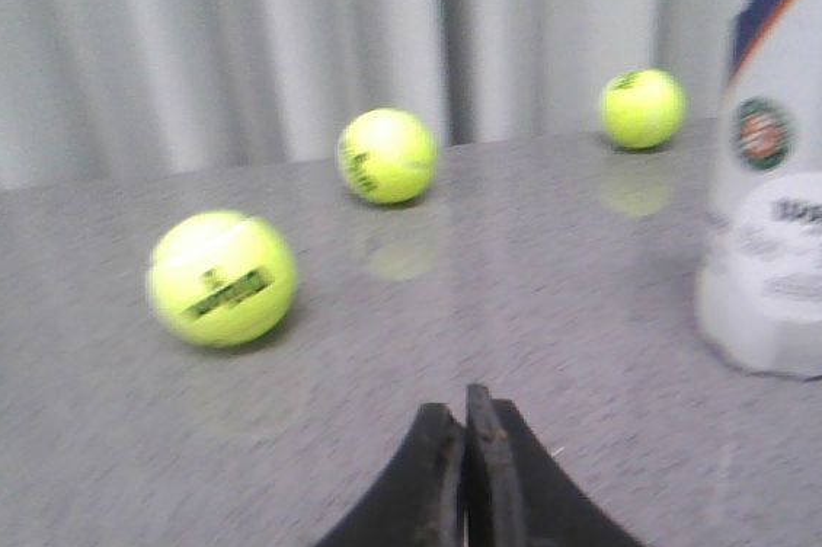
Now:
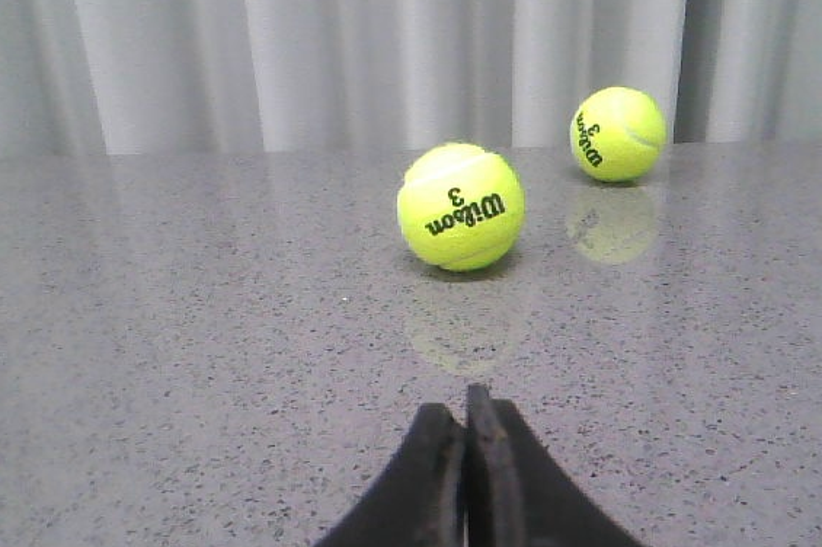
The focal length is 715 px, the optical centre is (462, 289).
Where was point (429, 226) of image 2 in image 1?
[190, 309]
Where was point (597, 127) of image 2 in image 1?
[366, 154]
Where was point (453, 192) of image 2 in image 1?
[206, 276]
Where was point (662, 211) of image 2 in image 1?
[440, 234]
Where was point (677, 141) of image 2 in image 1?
[452, 143]
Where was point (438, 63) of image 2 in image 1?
[191, 82]
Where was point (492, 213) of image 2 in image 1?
[256, 289]
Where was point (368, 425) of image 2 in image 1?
out of view
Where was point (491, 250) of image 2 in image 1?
[266, 320]
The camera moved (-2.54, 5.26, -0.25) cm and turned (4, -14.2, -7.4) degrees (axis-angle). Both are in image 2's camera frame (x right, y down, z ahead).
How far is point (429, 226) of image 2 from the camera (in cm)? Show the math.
Match in image 1: (190, 309)
Lens distortion: small
Corrected for the turn = (190, 309) rotated by (-4, 14.2, 7.4) degrees = (375, 334)
Shift in y = 334 - 226 = 108 px
Pixels from centre = 334 - 289 = 45 px
Depth = (focal length × move down - pixels from centre × move ahead) / shift = (715 × 5.26 - 45 × (-0.25)) / 108 = (3760.9 - (-11.25)) / 108 = 3772.15 / 108 = 34.9 cm
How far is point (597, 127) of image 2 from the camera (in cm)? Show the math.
Match in image 1: (366, 154)
Lens distortion: small
Corrected for the turn = (366, 154) rotated by (-4, 14.2, 7.4) degrees = (559, 206)
Shift in y = 206 - 127 = 79 px
Pixels from centre = 206 - 289 = -83 px
Depth = (focal length × move down - pixels from centre × move ahead) / shift = (715 × 5.26 - (-83) × (-0.25)) / 79 = (3760.9 - 20.75) / 79 = 3740.15 / 79 = 47.3 cm
